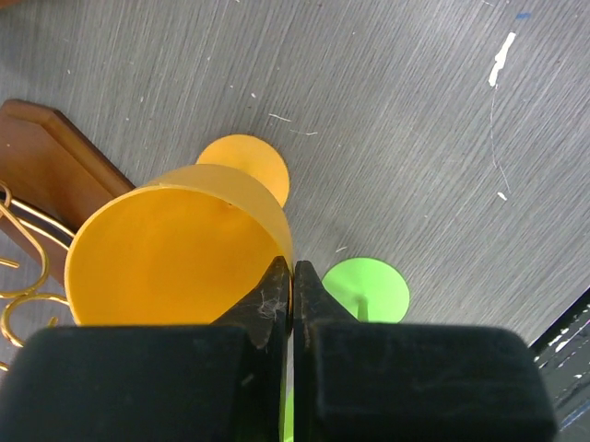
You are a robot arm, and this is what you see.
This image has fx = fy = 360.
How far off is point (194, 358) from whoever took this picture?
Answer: 0.032 m.
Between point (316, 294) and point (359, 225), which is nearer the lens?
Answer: Point (316, 294) is closest.
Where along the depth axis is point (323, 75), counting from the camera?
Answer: Its depth is about 0.250 m.
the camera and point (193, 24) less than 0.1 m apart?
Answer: no
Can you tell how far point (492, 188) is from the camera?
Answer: Estimated at 0.256 m.
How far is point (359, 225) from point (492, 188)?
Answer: They're about 0.099 m apart.
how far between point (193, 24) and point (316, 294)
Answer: Best guess: 0.235 m.
